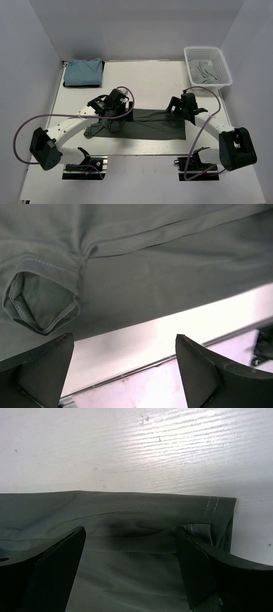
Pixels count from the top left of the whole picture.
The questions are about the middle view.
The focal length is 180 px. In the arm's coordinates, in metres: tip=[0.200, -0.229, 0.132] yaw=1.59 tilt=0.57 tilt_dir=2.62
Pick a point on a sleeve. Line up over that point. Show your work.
Sleeve: at (40, 306)
Going straight down, the gripper lands at: (100, 297)
Error right in the image: about -0.077 m
Error up in the image: about -0.006 m
Image right, in the arm's axes = (cos(yaw), sin(yaw)) = (cos(1.59), sin(1.59)) = (-0.019, 1.000)
Image up, in the arm's axes = (-sin(yaw), cos(yaw)) = (-1.000, -0.019)
Move = error right * image right + error up * image up = -0.077 * (-0.019, 1.000) + (-0.006) * (-1.000, -0.019) = (0.007, -0.077) m
Target = tip + move = (0.200, -0.229) + (0.007, -0.077) = (0.207, -0.306) m
Length of the move = sqrt(0.007^2 + (-0.077)^2) = 0.077 m
Already lined up (within 0.02 m)? 0.077 >= 0.02, so no
